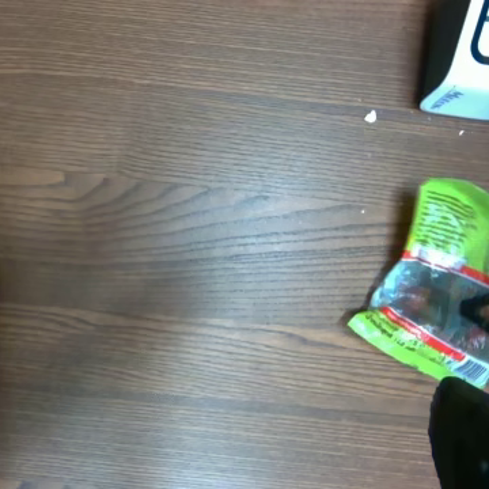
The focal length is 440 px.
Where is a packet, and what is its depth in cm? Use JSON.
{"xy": [478, 237], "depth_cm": 39.1}
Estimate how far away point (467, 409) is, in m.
0.079
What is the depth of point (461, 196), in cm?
39.2
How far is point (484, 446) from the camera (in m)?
0.073
